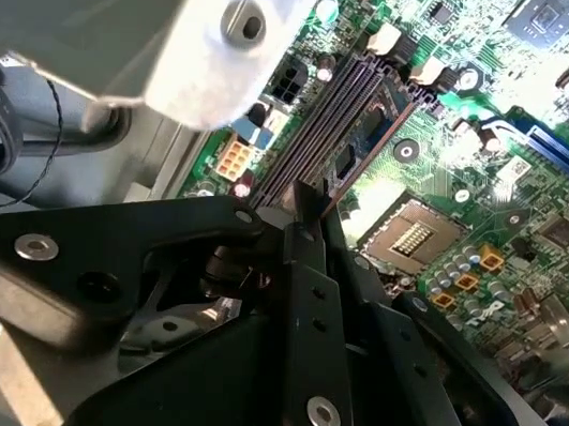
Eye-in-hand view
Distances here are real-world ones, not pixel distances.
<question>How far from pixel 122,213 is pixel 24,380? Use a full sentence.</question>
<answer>In the real scene, pixel 24,380 and pixel 122,213 are separated by 36 mm, point to point.</answer>
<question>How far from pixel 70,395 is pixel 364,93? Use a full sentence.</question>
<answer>In the real scene, pixel 364,93 and pixel 70,395 are separated by 149 mm, point to point.</answer>
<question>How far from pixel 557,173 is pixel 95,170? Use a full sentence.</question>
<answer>In the real scene, pixel 95,170 and pixel 557,173 are separated by 230 mm, point to point.</answer>
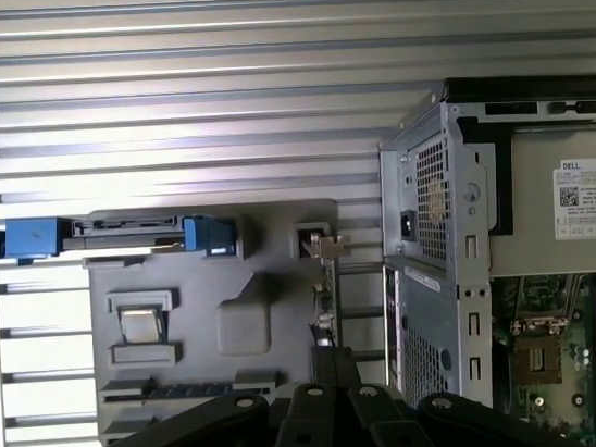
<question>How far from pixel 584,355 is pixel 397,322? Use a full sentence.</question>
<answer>In the real scene, pixel 397,322 and pixel 584,355 are separated by 182 mm, point to point.</answer>
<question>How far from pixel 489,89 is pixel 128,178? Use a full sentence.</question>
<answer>In the real scene, pixel 128,178 and pixel 489,89 are separated by 296 mm, point to point.</answer>
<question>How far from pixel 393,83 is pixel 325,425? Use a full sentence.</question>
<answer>In the real scene, pixel 325,425 and pixel 393,83 are separated by 339 mm, point to point.</answer>
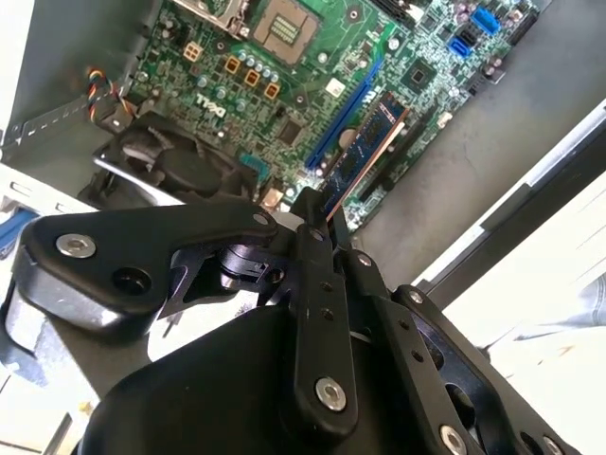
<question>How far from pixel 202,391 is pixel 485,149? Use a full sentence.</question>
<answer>In the real scene, pixel 485,149 and pixel 202,391 are separated by 272 mm, point to point.</answer>
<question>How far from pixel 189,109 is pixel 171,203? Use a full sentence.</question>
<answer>In the real scene, pixel 171,203 and pixel 189,109 are separated by 144 mm, point to point.</answer>
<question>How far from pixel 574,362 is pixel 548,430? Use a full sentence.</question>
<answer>In the real scene, pixel 548,430 and pixel 574,362 are separated by 878 mm, point to point.</answer>
